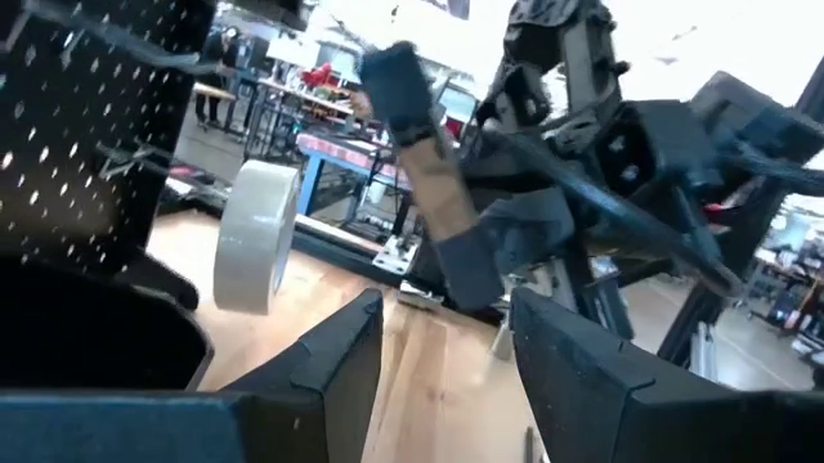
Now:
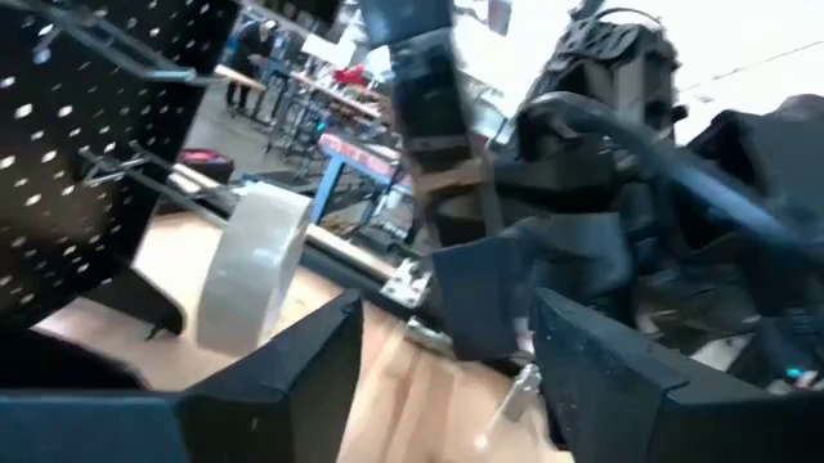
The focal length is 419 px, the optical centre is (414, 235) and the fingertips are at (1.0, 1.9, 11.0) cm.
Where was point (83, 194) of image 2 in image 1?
[99, 187]
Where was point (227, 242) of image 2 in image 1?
[232, 210]
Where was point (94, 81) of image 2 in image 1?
[102, 82]
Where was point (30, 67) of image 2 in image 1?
[56, 72]
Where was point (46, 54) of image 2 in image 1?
[68, 60]
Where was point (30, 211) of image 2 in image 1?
[61, 201]
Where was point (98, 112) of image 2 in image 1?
[106, 111]
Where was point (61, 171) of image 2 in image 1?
[82, 164]
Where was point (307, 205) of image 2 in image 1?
[296, 175]
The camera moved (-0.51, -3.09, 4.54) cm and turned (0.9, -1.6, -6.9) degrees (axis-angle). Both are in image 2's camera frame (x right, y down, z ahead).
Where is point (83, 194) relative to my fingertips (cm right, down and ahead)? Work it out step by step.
Same point in image 1: (99, 187)
Lens distortion: small
With the camera's turn undone = (99, 187) rotated by (-0.9, 1.6, 6.9) degrees = (125, 159)
Parallax in x = 125 - 83 = 42 px
Pixels from centre = 125 - 414 = -289 px
Depth = (focal length * move right - pixels from centre * move ahead) / parallax = (419 * (-0.51) - (-289) * 4.54) / 42 = (-213.69 - (-1312.06)) / 42 = 1098.37 / 42 = 26.2 cm
Right of the camera ≈ -21.1 cm
Down from the camera ≈ -2.6 cm
From the fingertips = (right, down, depth) - fingertips = (-21.1, -2.6, 26.2) - (1.0, 1.9, 11.0) = (-22.1, -4.5, 15.2) cm
If I closed now, would that point be between the fingertips? no
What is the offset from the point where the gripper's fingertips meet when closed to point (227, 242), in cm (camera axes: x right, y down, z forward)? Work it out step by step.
Same point in image 1: (232, 210)
Lens distortion: small
With the camera's turn undone = (232, 210) rotated by (-0.9, 1.6, 6.9) degrees = (250, 196)
Parallax in y = 196 - 242 = -46 px
Pixels from centre = 196 - 235 = -39 px
Depth = (focal length * move down - pixels from centre * move ahead) / parallax = (419 * (-3.09) - (-39) * 4.54) / (-46) = (-1294.71 - (-177.06)) / (-46) = -1117.65 / (-46) = 24.3 cm
Right of the camera = (x - centre x) * depth / focal length = (227 - 414) * 24.3 / 419 = -10.8 cm
Down from the camera = (y - centre y) * depth / focal length = (242 - 235) * 24.3 / 419 = 0.4 cm
From the fingertips = (right, down, depth) - fingertips = (-10.8, 0.4, 24.3) - (1.0, 1.9, 11.0) = (-11.8, -1.5, 13.3) cm
If I closed now, would that point be between the fingertips? no
